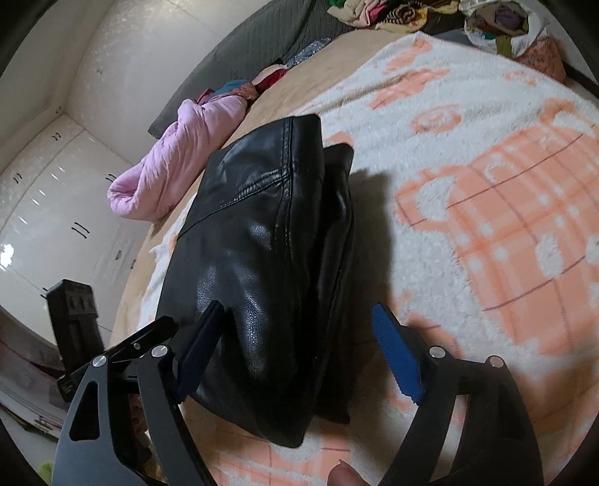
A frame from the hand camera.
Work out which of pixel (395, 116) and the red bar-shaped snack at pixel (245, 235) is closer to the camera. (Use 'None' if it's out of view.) None
Give a pixel on a pink quilt, and its distance along the optical axis in inches. (Use 'None' if it's out of view.) (180, 161), 37.2 inches
Point to any blanket. (Use 'None' if it's out of view.) (487, 206)
Estimate depth: pixel (164, 266). Measure in inches. ~23.2 inches
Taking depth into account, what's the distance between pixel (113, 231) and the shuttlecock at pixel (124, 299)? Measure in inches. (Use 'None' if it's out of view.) None
